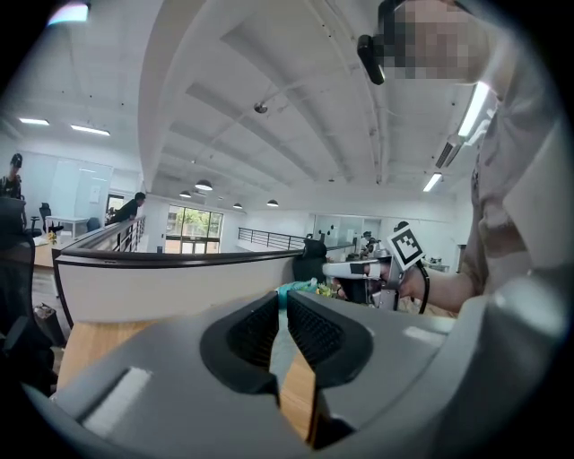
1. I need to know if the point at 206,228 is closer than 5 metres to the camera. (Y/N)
N
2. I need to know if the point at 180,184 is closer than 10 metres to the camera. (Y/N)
Y
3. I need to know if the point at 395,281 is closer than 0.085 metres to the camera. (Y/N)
N
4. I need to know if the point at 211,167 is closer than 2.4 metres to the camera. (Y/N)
N
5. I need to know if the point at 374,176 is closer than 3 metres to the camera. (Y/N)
N
